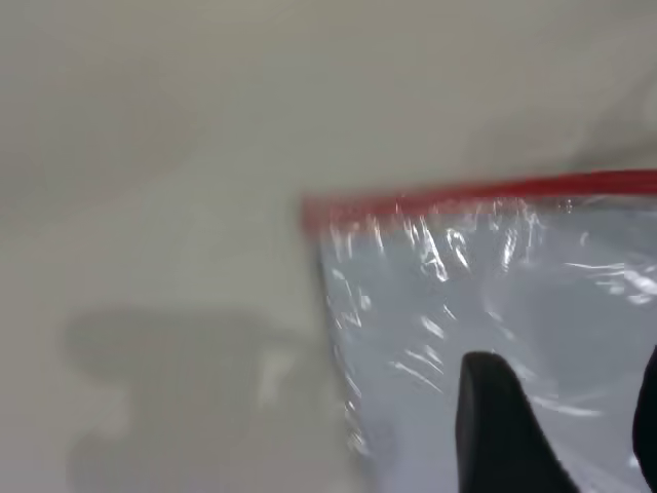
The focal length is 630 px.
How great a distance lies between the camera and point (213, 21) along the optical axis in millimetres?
349

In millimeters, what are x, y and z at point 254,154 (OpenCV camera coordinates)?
(-44, -54, 343)

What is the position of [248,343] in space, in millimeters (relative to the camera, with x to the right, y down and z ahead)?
(-45, 46, 326)

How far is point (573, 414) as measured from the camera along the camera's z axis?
1.183ft

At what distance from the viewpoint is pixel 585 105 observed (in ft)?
1.290

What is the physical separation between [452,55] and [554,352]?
0.604 feet

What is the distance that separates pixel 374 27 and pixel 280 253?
145 millimetres

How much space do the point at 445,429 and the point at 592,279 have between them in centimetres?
12.7

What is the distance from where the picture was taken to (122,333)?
1.029 feet

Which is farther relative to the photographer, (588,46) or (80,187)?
(588,46)

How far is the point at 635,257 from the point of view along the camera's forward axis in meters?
0.383

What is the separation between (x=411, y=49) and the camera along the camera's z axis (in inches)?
14.60

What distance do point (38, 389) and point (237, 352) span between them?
0.094 meters

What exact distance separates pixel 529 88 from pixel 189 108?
0.203m

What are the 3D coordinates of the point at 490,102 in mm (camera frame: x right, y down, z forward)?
(93, -91, 379)

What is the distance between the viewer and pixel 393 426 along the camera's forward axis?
1.104ft

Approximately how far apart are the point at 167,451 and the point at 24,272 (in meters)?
0.112

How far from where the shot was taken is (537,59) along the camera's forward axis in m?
0.390

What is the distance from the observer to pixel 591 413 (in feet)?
1.191

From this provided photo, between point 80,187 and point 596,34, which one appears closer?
point 80,187
